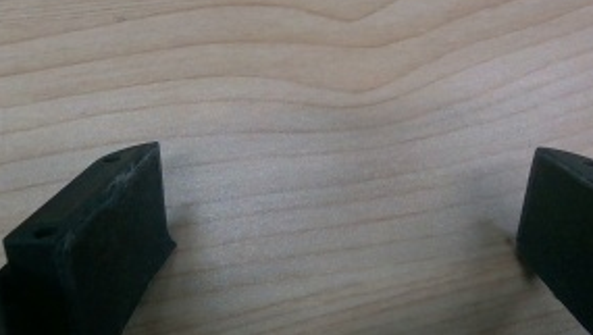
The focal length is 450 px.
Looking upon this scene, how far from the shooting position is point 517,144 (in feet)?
0.38

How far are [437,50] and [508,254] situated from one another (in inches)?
2.33

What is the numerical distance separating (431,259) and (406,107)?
0.04 metres

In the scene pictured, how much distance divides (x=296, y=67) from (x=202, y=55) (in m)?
0.03

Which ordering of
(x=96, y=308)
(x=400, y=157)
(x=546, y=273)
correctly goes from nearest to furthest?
(x=96, y=308) < (x=546, y=273) < (x=400, y=157)

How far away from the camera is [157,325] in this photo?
9.7 cm

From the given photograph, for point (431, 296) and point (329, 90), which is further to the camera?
point (329, 90)

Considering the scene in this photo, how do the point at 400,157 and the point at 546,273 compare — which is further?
the point at 400,157

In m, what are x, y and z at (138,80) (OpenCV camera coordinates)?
(-0.043, -0.024, 0.123)

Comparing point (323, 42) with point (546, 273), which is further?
point (323, 42)

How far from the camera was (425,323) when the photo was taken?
0.324ft

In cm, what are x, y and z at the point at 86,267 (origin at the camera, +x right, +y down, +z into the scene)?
(-3.0, 1.4, 6.4)

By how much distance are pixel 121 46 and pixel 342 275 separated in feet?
0.29

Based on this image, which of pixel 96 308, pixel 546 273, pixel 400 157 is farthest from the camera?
pixel 400 157

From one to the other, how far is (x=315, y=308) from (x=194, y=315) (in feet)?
0.09

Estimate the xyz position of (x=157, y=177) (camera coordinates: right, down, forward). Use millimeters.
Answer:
(-26, 2, 86)

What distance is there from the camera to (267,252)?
0.10 metres

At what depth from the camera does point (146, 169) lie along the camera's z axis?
81 millimetres

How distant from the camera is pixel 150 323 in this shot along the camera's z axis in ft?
0.32

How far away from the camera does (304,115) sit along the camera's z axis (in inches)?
4.69

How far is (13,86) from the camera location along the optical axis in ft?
0.40

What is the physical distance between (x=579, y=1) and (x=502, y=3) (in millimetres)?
24

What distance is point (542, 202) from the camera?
0.09 m
